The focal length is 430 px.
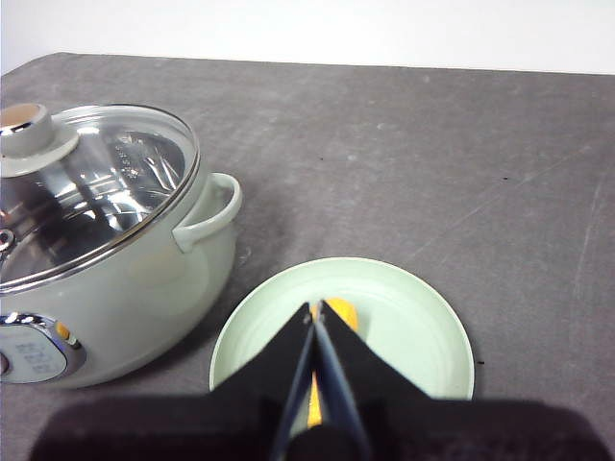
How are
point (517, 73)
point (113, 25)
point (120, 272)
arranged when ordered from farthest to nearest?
1. point (113, 25)
2. point (517, 73)
3. point (120, 272)

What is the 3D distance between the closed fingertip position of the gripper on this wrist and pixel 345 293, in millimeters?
270

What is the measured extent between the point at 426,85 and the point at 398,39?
0.344 ft

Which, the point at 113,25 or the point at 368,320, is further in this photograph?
the point at 113,25

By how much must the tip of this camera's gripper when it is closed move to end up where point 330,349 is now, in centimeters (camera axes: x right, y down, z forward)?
(0.4, 0.2, -3.5)

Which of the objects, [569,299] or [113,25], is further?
[113,25]

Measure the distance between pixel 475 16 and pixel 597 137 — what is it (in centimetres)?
26.7

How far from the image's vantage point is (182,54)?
90.2cm

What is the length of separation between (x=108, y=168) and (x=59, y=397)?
0.723ft

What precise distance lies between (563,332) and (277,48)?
0.685 metres

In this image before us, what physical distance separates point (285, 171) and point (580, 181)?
1.124ft

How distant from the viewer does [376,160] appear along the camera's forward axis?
21.96 inches

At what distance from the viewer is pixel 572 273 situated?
39.4 cm

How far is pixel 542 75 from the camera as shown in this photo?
665 mm

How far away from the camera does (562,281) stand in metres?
0.389

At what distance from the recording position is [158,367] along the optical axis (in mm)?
376

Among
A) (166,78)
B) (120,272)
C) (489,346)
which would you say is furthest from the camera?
(166,78)

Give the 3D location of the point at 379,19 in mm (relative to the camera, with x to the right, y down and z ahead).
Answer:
(105, -345, 715)

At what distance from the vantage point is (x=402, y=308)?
37.8cm

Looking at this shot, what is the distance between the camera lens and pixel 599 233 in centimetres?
42.3

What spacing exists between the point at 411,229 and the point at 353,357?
0.379 metres

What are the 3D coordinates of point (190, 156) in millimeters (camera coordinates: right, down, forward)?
(-103, -61, 359)

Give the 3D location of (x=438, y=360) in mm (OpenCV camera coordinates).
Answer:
(97, 103, 341)

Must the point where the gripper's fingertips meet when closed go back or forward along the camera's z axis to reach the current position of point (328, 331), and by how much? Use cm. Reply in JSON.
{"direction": "back", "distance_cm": 2.6}

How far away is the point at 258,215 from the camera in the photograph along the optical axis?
50.6cm

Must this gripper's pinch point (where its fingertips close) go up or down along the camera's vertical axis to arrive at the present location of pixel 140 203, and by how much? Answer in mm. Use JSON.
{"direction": "up", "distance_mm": 54}

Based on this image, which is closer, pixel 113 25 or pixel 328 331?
pixel 328 331
